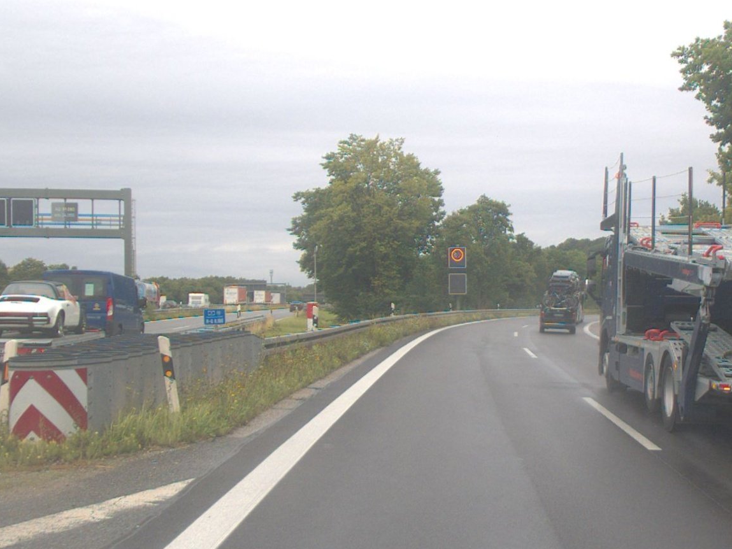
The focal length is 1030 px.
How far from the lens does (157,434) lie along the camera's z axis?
10.5 meters

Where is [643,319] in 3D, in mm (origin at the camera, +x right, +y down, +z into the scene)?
(4452, 683, 16254)

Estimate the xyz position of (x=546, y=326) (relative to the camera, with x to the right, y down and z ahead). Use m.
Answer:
(9.13, 2.50, 51.59)

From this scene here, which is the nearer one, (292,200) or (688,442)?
(688,442)

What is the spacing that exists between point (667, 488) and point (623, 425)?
182 inches

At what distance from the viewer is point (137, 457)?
9.90m

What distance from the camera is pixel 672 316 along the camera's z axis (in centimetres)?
1617

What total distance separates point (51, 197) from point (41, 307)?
51.7 metres

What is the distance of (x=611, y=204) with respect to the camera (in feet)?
58.4

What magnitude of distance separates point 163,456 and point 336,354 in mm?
13420

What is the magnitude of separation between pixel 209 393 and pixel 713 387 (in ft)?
20.9

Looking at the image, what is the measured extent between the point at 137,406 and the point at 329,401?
14.9 feet

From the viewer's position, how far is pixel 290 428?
11.9m

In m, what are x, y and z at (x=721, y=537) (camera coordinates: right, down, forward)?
(2.42, 1.71, 6.82)

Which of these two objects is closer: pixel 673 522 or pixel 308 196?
pixel 673 522

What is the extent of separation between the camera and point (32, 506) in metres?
8.00

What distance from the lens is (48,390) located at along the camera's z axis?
992 centimetres

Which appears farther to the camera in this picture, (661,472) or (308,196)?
(308,196)

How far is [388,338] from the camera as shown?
32188 mm

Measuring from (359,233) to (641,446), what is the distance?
40.8m

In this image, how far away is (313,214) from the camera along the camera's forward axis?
5918cm

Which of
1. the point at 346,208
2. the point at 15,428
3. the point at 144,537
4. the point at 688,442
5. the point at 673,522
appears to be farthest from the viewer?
the point at 346,208

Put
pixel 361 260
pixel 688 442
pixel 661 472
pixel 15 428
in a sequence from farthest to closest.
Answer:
1. pixel 361 260
2. pixel 688 442
3. pixel 15 428
4. pixel 661 472
